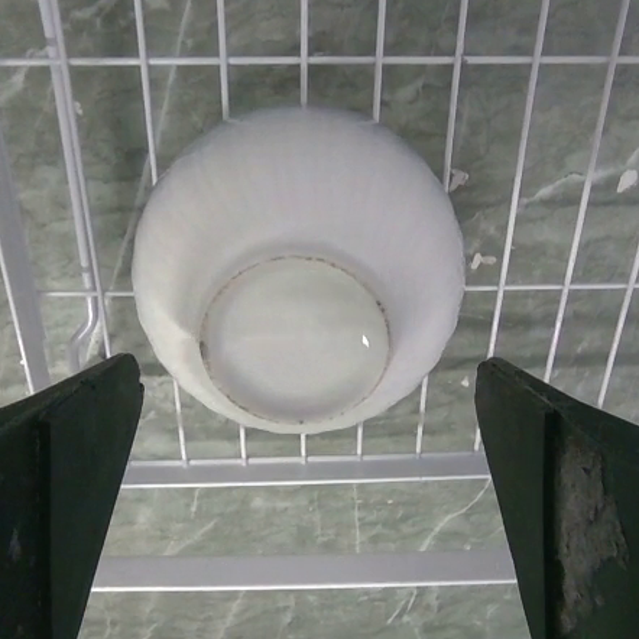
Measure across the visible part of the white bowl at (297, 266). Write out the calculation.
Real size ≈ 10.3 cm
Opposite edges: (133, 271), (463, 271)
Size in the image = 463 - 133 = 330 px
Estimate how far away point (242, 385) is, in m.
0.16
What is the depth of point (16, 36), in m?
0.22
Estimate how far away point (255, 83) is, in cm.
23.4
